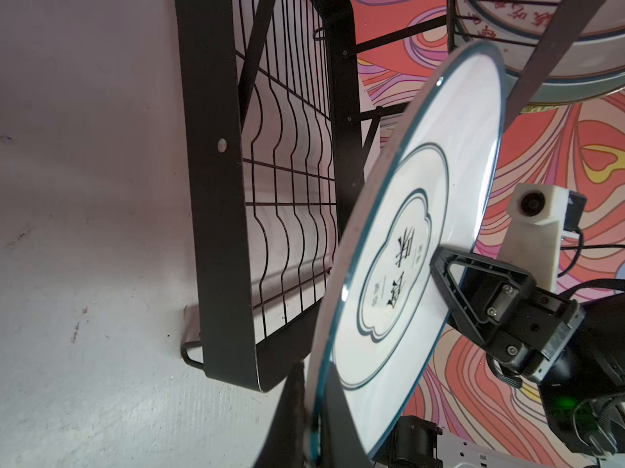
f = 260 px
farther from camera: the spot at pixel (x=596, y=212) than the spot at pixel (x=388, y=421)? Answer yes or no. yes
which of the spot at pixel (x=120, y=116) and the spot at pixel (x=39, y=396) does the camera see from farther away spot at pixel (x=120, y=116)
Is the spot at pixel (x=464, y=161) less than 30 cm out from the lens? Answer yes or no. yes
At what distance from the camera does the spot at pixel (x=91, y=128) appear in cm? 15.4
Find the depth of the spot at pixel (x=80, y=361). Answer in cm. 14.7
